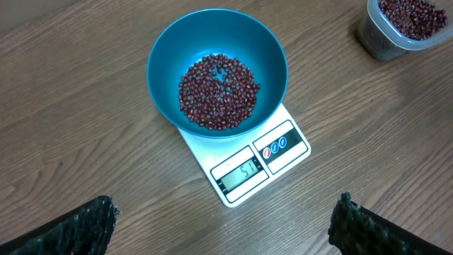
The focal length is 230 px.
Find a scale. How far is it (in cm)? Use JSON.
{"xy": [244, 160], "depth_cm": 32.9}
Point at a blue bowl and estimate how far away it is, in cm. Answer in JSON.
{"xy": [216, 31], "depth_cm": 32.0}
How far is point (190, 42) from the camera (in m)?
0.321
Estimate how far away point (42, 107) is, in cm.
35.6
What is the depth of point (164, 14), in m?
0.409
